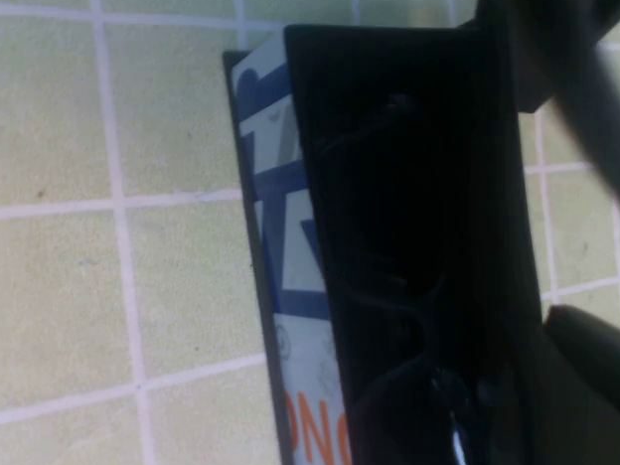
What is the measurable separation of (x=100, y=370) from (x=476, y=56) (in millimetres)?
128

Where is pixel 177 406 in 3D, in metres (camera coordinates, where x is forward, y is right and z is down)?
(0.162, -0.036, 0.047)

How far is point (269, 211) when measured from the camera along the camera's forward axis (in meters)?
0.16

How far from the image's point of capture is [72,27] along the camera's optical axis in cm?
15.4

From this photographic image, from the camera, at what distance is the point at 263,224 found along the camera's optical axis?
0.551 ft

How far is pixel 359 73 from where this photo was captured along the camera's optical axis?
0.492 feet

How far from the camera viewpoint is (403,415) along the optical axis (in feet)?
0.48

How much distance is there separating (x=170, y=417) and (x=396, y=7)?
0.15 m

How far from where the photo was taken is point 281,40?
0.14 meters

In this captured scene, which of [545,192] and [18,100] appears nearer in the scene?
[18,100]

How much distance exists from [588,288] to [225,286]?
0.478ft

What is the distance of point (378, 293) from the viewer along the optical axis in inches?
5.83

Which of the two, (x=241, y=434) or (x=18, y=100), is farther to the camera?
(x=241, y=434)

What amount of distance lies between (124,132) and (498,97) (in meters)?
0.10

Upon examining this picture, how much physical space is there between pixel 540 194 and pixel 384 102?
0.10 meters

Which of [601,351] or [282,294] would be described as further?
[282,294]

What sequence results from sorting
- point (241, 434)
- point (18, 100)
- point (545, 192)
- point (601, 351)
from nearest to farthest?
point (601, 351), point (18, 100), point (241, 434), point (545, 192)

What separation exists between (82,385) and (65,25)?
0.296 feet

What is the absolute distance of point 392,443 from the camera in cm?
14.4

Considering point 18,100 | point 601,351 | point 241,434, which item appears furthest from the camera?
point 241,434

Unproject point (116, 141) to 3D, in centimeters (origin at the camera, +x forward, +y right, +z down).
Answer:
(15.7, -5.0, -2.4)

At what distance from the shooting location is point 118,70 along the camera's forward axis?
0.519ft

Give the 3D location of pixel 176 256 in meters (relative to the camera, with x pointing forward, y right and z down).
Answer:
(0.163, -0.036, 0.007)
